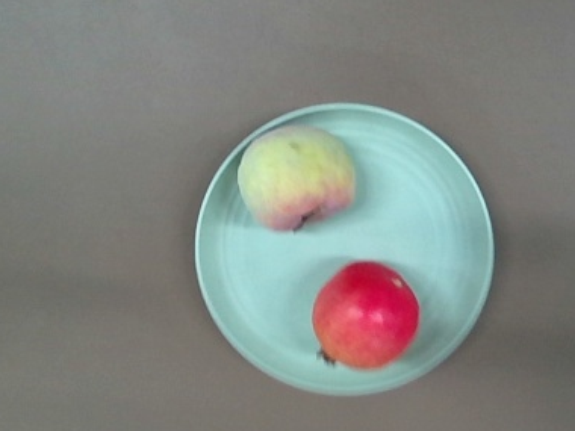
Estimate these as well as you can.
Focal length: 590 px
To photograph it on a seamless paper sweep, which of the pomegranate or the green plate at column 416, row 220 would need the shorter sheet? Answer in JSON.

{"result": "the pomegranate"}

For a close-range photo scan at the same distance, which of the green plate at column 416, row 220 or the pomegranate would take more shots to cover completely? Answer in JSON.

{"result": "the green plate"}

